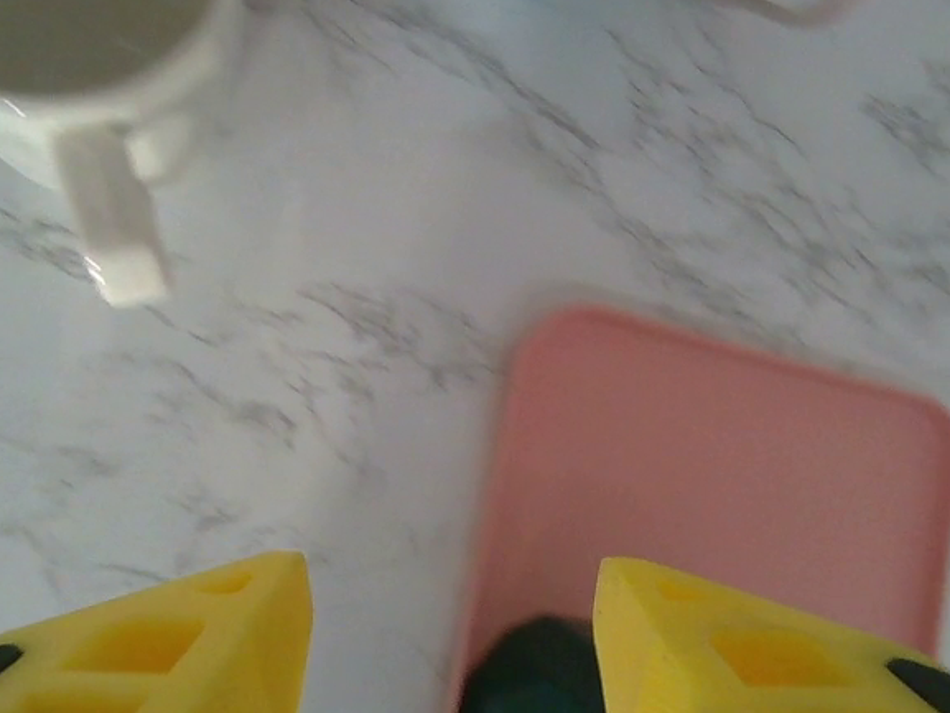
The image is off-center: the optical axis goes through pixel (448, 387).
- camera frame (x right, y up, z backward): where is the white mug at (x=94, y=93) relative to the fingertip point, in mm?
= -73, 90, -34
